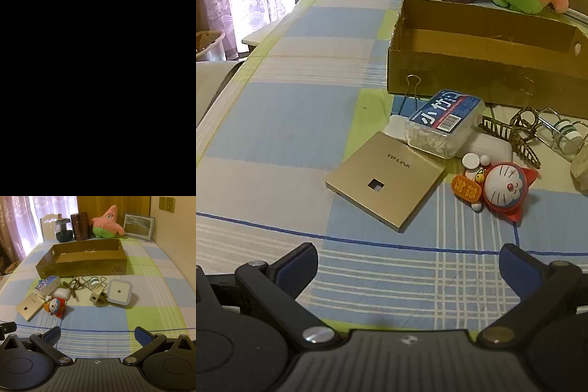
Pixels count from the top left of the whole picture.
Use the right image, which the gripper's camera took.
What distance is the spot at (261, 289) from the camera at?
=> roughly 8.2 centimeters
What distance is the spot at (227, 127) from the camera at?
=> roughly 34.6 centimeters
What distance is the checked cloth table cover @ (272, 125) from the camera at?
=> roughly 35.0 centimeters
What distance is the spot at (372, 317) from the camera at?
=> roughly 23.1 centimeters
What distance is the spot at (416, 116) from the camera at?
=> roughly 30.6 centimeters
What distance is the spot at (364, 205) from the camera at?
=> roughly 28.2 centimeters
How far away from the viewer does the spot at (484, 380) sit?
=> roughly 4.8 centimeters
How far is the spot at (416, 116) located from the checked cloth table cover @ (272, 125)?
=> roughly 17.7 centimeters
